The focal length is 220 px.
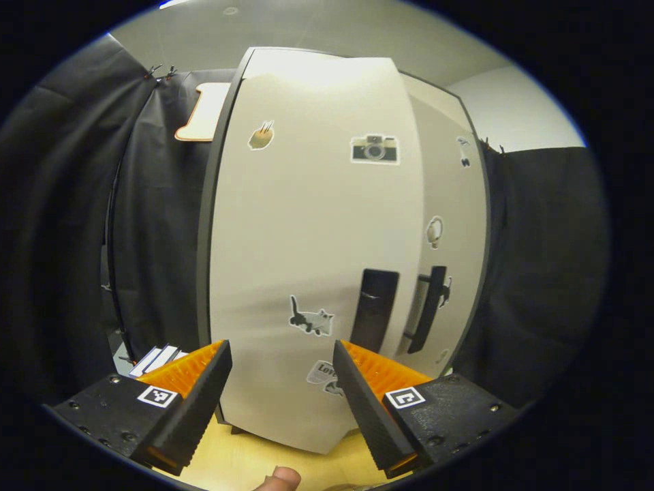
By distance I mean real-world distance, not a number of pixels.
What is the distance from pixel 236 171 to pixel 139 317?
632 millimetres

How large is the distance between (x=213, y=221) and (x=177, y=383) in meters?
0.227

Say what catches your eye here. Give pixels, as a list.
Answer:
- dark handle (374, 310)

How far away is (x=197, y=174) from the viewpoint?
0.524 m

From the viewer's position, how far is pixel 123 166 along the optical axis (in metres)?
0.389

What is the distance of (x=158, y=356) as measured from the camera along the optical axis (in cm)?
33.4

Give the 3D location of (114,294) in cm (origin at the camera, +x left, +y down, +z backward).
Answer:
(62.9, 17.1, -40.4)

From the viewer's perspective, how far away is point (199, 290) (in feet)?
0.834

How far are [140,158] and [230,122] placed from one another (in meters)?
0.470

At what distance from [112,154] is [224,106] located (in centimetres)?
45.4

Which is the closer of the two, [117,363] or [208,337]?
[208,337]

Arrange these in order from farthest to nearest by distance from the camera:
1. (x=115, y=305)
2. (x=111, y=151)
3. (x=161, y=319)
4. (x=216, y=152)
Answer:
(x=161, y=319)
(x=115, y=305)
(x=111, y=151)
(x=216, y=152)

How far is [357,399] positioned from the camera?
0.284 ft

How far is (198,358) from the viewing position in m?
0.100

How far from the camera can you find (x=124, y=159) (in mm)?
386

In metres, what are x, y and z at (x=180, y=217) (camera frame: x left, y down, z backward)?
(0.423, -0.098, -0.526)

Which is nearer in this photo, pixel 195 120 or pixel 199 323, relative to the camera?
pixel 199 323

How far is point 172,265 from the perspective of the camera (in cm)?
53.0
